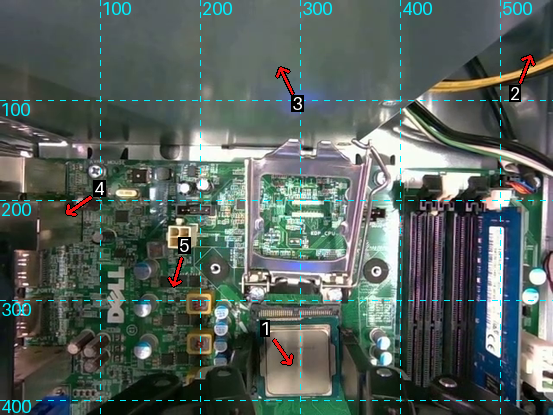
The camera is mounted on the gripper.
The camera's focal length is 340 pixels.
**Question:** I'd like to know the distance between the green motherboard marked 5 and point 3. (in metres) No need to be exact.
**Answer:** ~0.12 m

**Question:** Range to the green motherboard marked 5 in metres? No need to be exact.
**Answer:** ~0.16 m

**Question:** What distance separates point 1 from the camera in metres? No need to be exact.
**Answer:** ~0.15 m

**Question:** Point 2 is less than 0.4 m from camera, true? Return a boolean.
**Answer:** true

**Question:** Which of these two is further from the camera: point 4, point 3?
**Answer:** point 4

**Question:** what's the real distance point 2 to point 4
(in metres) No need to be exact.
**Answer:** ~0.24 m

